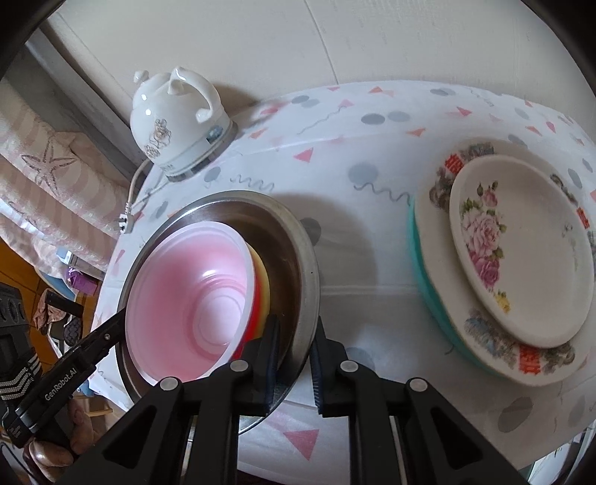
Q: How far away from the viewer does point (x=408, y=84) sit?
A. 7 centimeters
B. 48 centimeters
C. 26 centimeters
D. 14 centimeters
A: C
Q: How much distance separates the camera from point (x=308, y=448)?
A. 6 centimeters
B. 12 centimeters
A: B
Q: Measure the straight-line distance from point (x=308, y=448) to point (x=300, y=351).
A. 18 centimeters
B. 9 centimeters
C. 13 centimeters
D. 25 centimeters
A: B
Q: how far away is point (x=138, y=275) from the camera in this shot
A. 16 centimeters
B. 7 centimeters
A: A
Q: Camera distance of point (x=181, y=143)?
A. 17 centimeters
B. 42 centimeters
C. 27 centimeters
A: C
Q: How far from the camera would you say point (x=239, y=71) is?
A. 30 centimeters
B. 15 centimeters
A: A
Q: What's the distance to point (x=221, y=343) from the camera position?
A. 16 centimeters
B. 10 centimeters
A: A
